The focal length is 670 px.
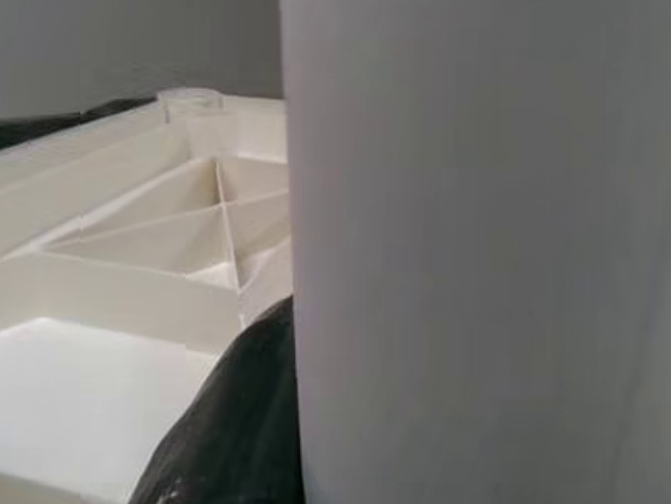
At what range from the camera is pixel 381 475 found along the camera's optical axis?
0.06 metres

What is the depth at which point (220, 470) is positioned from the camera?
0.192ft

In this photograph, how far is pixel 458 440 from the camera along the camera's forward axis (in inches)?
2.09

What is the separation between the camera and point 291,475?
5.9 cm

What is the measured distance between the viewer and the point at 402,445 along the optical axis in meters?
0.05

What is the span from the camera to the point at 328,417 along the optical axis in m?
0.06

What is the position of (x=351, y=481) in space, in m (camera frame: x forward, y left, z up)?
(0.057, -0.001, -0.020)

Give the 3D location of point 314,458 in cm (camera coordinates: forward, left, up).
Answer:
(6.0, 0.2, -1.8)

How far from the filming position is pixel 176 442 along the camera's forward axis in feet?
0.22

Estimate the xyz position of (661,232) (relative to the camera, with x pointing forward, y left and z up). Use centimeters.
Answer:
(5.2, -2.7, 0.2)

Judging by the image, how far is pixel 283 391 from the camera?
0.07m

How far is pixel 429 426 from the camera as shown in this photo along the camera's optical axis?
5.3 centimetres
